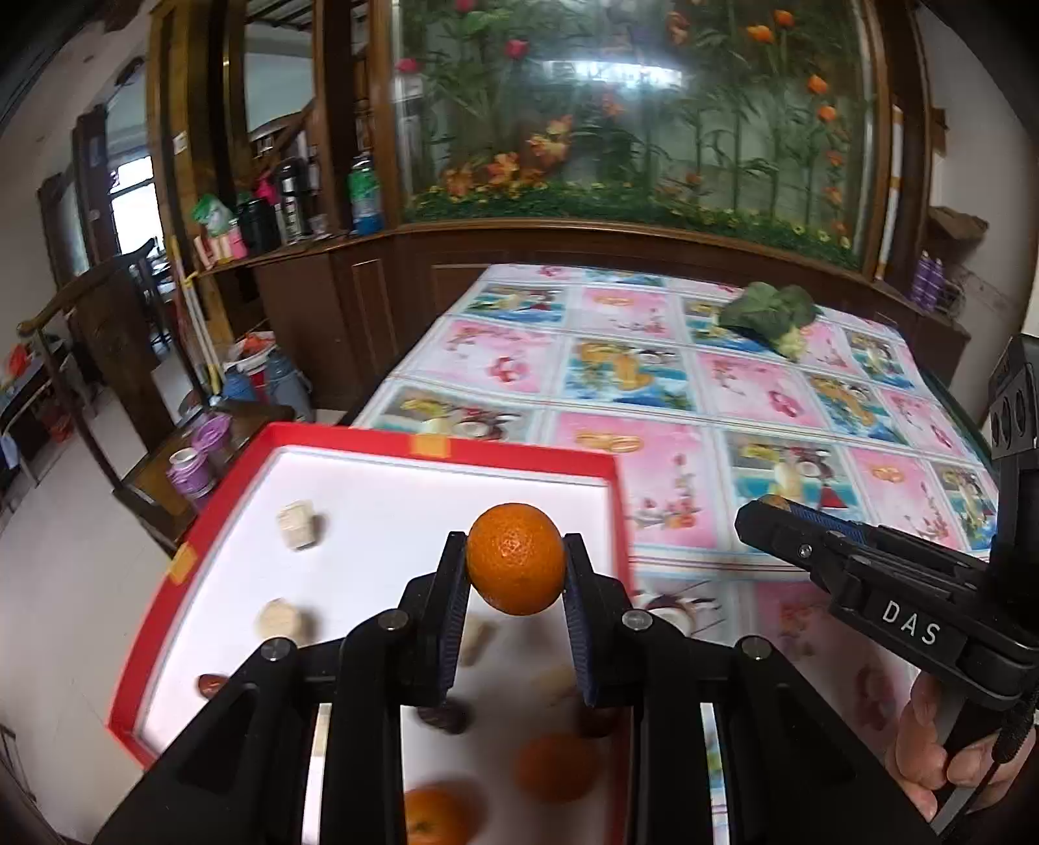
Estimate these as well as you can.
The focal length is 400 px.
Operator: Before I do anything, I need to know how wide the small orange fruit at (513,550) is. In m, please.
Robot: 0.026 m
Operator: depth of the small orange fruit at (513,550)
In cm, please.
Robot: 10.0 cm
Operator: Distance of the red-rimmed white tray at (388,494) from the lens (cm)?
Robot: 25.6 cm
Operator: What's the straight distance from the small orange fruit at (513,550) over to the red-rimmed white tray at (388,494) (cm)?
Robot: 17.8 cm
